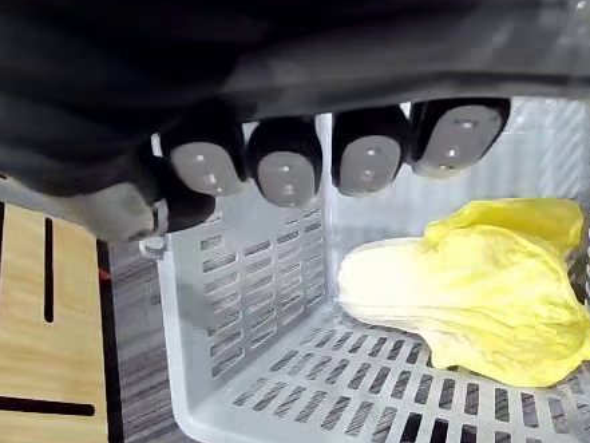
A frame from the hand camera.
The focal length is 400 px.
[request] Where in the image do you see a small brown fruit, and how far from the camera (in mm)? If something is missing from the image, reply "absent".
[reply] absent
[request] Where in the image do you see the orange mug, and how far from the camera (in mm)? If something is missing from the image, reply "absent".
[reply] absent
[request] Can you see a pale slatted basket? True or false?
[reply] True.
